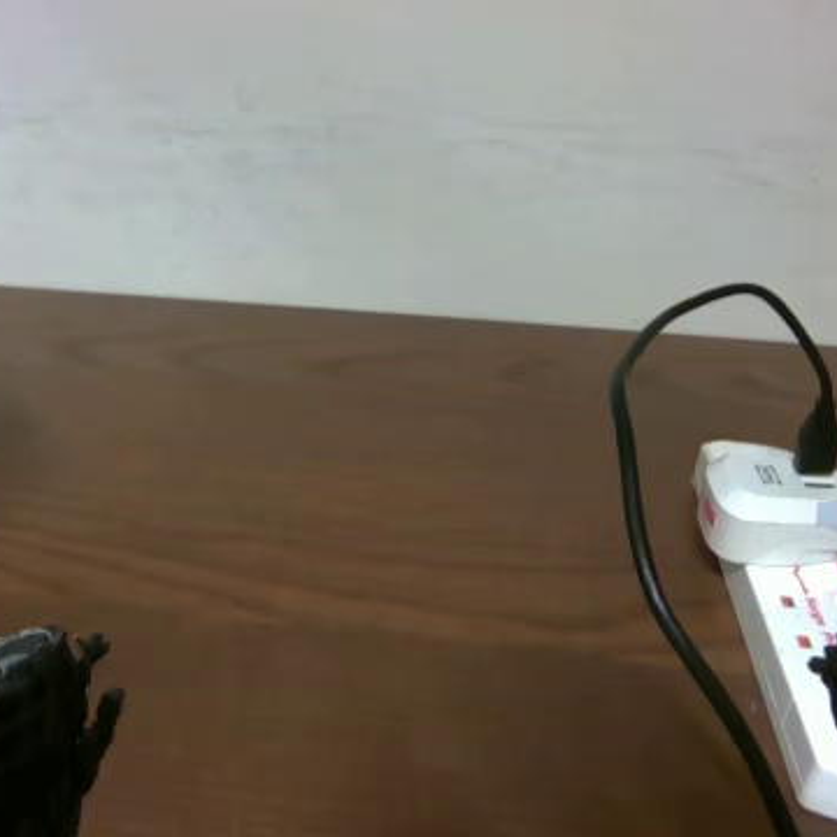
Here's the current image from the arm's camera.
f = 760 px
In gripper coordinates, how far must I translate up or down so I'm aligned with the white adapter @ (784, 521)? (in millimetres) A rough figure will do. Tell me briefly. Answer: Move the gripper 101 mm down.
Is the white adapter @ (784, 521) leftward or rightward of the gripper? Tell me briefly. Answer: Measured against the claw, the white adapter @ (784, 521) lies right.
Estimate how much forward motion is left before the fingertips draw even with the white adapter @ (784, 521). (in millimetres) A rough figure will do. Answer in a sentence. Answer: Depth-wise, along the approach, the white adapter @ (784, 521) lies in front of the fingers by 199 mm.
